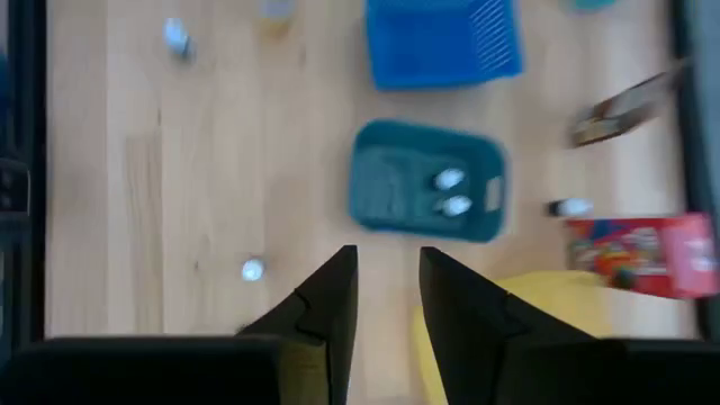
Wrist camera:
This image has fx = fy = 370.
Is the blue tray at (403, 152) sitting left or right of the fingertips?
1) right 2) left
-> 1) right
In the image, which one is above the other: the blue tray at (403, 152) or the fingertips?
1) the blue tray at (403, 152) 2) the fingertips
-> 1) the blue tray at (403, 152)
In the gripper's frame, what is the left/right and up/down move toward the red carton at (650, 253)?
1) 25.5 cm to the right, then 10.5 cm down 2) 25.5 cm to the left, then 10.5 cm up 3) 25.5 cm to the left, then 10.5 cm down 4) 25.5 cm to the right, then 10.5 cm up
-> 1) 25.5 cm to the right, then 10.5 cm down
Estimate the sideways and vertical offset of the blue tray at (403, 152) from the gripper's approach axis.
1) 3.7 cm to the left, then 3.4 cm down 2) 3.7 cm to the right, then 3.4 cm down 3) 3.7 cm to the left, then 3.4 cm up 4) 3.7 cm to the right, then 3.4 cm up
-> 2) 3.7 cm to the right, then 3.4 cm down
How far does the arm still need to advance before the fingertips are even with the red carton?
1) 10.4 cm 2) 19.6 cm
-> 2) 19.6 cm
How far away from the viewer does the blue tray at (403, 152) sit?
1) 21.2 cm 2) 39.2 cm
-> 2) 39.2 cm
